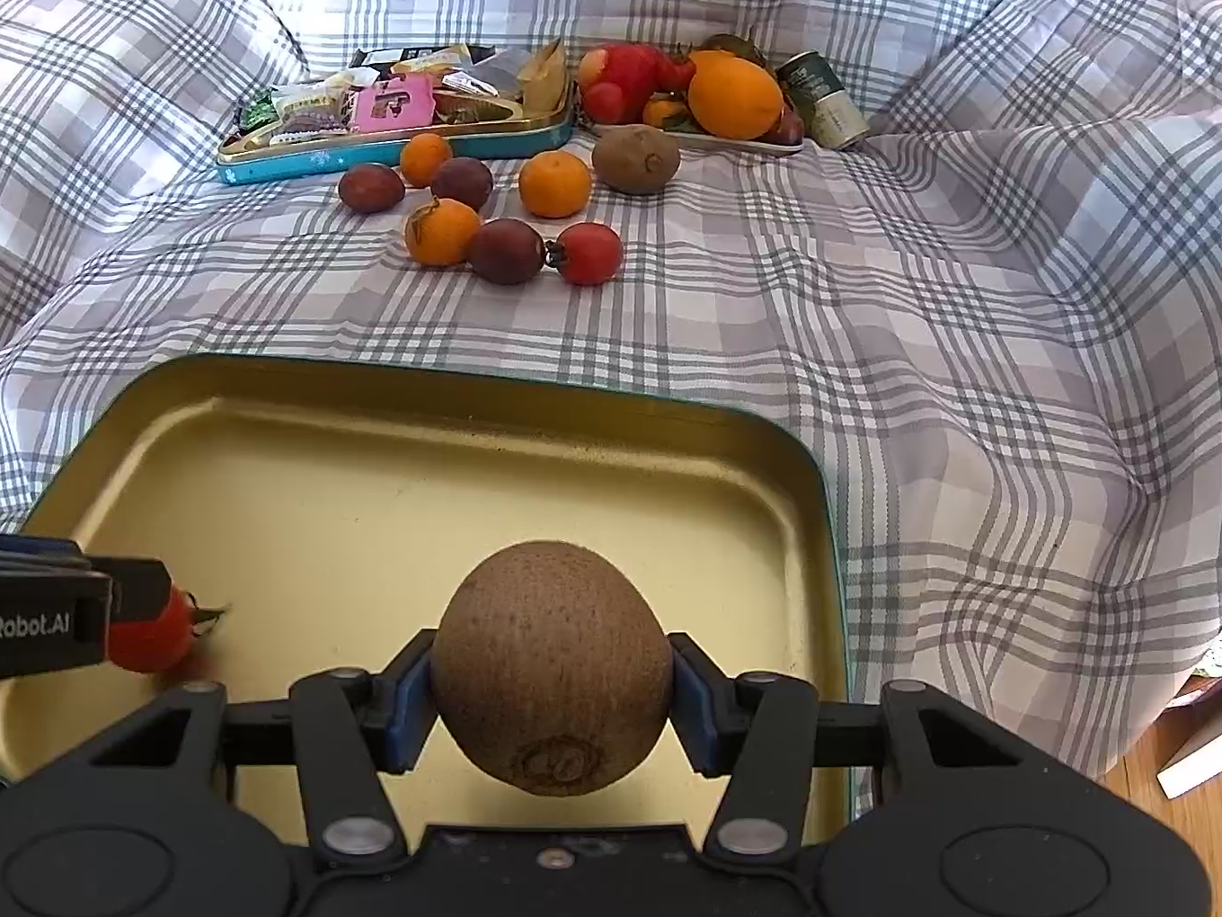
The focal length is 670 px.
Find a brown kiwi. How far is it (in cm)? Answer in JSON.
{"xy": [550, 659], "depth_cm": 10.9}
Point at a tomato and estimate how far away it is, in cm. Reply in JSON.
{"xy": [146, 646], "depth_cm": 18.1}
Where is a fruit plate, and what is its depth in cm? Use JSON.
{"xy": [325, 501], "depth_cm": 26.3}
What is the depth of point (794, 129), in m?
0.454
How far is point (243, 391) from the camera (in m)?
0.290
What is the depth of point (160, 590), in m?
0.165
